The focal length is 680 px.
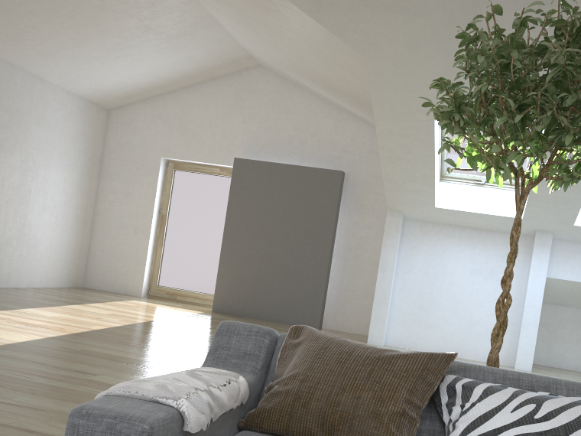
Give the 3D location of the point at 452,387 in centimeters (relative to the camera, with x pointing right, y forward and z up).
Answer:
(48, 195, -50)

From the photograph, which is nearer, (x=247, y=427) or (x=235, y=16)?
(x=247, y=427)

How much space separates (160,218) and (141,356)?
5.63 meters

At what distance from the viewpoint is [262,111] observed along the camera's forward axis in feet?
33.7

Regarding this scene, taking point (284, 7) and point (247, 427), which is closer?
point (247, 427)

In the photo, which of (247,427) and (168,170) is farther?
(168,170)

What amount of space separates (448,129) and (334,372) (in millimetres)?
1002

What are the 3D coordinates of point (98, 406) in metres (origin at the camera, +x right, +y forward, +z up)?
(-0.43, 1.52, -0.42)

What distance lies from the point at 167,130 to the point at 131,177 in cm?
90

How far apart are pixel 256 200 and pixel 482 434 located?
323 inches

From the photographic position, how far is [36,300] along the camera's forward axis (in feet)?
26.5

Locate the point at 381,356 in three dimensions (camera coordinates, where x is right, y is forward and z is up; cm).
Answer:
(27, 196, -41)

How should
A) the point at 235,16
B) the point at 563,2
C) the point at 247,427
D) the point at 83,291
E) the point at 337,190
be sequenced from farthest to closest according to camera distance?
1. the point at 83,291
2. the point at 337,190
3. the point at 235,16
4. the point at 563,2
5. the point at 247,427

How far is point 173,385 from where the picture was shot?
5.41 feet

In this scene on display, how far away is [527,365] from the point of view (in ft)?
26.1

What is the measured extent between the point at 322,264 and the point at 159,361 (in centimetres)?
452

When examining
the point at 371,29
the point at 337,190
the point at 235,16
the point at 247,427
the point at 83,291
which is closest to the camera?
the point at 247,427

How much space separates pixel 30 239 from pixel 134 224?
1.64 m

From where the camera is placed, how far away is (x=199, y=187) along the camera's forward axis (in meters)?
10.7

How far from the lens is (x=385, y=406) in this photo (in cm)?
185

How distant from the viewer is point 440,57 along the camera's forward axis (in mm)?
5834

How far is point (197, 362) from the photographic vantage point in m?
5.38

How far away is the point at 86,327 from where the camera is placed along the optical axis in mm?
6478
